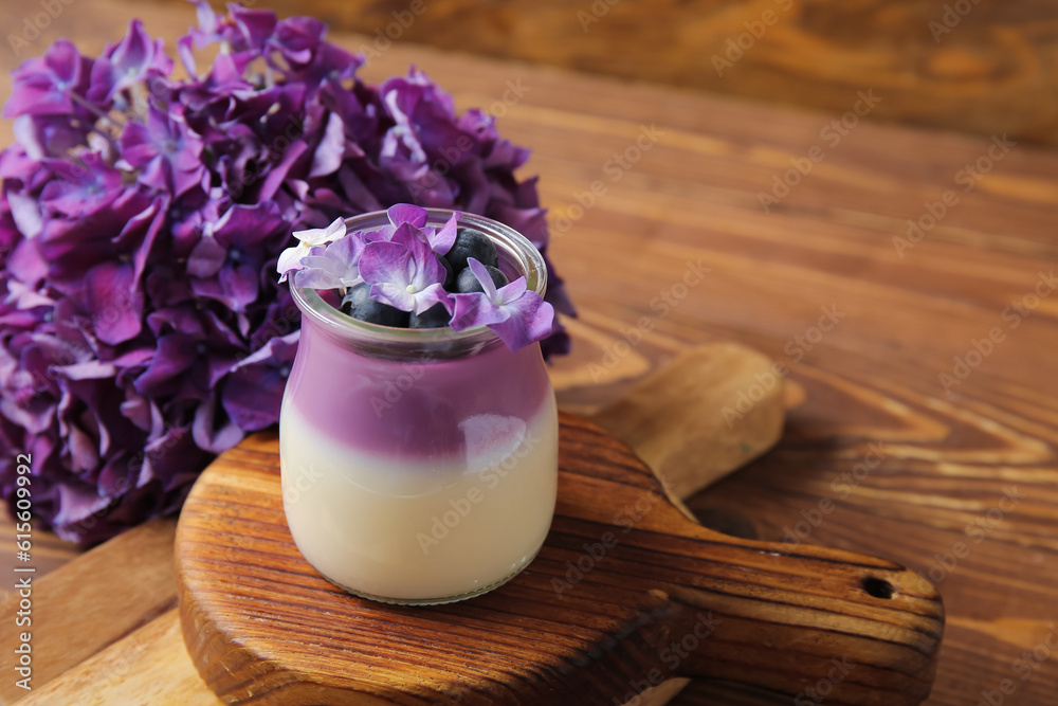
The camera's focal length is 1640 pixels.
Question: I'm checking: the purple dessert layer at 411,396 further than 20 cm from the camera? True or false?
Answer: true

Question: Give me the depth of pixel 333,330.
Answer: 39.6 cm

Question: The clear glass jar rim at 425,336 and the purple dessert layer at 411,396: distance?
Answer: 1.8 cm

Question: Camera distance of the cream white dessert layer at 421,506?
Answer: 40.3 cm

Question: Along the viewing direction, how far away is pixel 624,590?
Answer: 43.7 cm

Question: Is the clear glass jar rim at less than 60 cm from the camera? True or false?
Answer: true

Question: Estimate depth: the glass jar.
Answer: 39.8 cm

Question: Looking at this photo, what's the depth of pixel 6,508?
Answer: 51.9 cm

